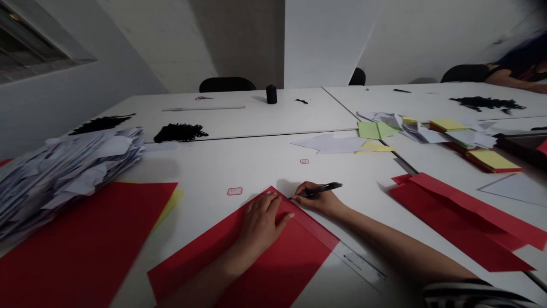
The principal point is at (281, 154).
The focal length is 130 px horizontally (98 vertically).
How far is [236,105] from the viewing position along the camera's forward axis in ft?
2.343

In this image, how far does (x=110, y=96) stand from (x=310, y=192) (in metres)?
1.951

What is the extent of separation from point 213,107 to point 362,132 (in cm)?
72.4

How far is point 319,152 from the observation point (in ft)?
1.553

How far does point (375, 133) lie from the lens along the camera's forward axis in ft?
1.782

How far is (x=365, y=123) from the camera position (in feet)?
1.894

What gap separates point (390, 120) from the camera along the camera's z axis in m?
0.572

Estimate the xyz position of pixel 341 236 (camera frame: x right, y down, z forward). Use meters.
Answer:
(0.125, 0.229, 0.283)

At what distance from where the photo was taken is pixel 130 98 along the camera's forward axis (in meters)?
0.825

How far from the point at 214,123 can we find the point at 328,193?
1.853 feet

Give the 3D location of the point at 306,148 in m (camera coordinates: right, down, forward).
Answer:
(0.086, -0.027, 0.480)

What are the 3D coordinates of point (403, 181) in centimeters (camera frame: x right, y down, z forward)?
(34.2, 10.5, 38.0)

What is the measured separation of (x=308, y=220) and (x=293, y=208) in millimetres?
46

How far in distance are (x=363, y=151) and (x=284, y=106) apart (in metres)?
0.477

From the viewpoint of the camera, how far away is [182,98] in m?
0.778

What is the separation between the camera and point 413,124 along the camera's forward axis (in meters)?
0.535

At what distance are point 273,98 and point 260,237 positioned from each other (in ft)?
2.457

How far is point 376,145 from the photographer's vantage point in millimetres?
505
